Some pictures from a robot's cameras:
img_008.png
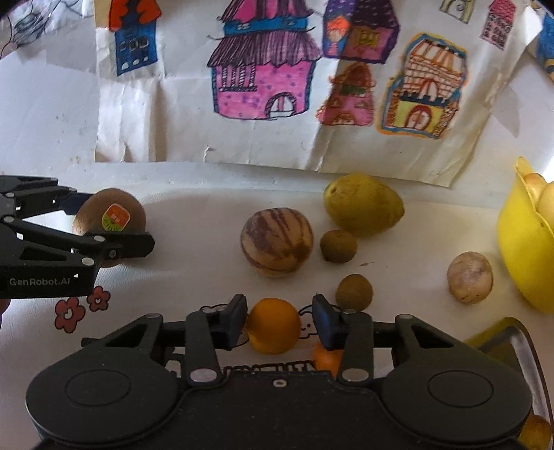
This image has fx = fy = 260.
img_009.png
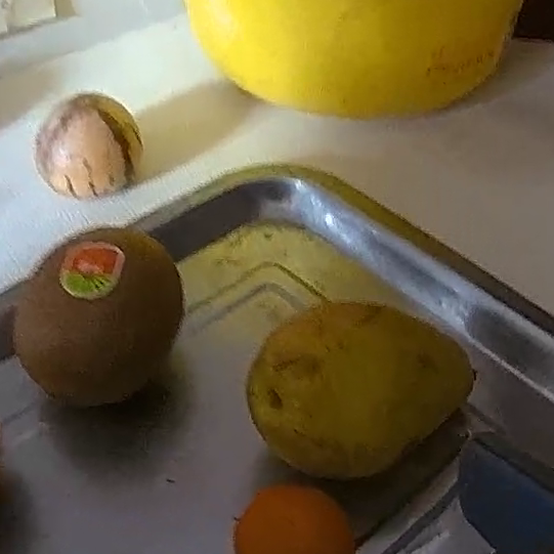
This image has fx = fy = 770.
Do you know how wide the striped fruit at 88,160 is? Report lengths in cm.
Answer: The striped fruit at 88,160: about 4.7 centimeters.
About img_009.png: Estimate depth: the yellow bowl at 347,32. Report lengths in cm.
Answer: Its depth is about 30.7 centimeters.
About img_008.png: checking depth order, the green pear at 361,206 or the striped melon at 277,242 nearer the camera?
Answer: The nearer one is the striped melon.
